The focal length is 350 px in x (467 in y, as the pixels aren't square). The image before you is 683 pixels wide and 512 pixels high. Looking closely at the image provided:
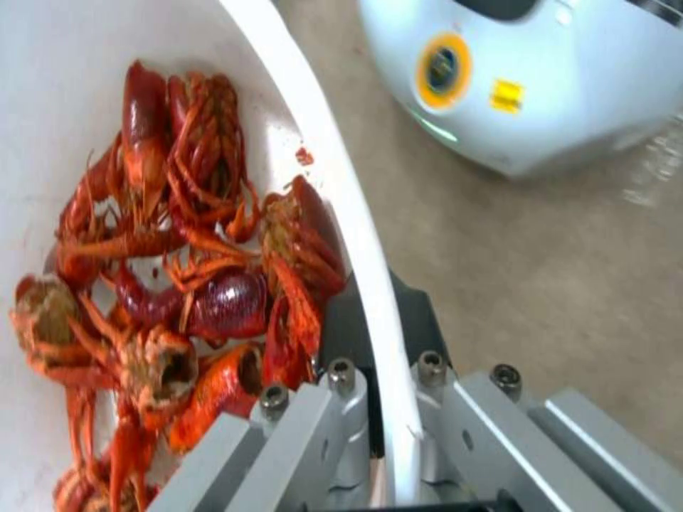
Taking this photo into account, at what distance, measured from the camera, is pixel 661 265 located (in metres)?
0.61

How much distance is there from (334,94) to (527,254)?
20.91 inches

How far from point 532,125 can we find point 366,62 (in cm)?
45.1

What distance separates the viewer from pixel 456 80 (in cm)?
52.5

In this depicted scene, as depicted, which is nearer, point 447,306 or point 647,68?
point 647,68

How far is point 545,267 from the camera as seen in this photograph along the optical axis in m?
0.69

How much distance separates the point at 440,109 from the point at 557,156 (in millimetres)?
186

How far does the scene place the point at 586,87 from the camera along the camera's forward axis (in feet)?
1.50

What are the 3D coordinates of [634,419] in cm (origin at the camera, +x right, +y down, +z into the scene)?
(54.3, 22.3, 64.9)

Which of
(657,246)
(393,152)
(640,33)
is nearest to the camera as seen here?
(640,33)

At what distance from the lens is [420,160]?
0.80 m

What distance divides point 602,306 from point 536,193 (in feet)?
0.65

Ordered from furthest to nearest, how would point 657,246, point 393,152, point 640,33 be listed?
point 393,152, point 657,246, point 640,33

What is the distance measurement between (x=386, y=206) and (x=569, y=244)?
0.38 metres

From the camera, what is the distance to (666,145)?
0.59 metres

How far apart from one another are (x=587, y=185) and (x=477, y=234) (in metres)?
0.20

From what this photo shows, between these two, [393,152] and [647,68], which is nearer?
[647,68]

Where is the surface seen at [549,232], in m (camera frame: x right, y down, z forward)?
(0.405, -0.039, 0.682)

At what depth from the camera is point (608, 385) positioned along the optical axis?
2.184 ft

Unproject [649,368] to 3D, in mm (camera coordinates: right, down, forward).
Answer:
(559, 149, 636)

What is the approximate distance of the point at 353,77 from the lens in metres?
0.86

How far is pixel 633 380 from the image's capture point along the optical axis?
650 millimetres
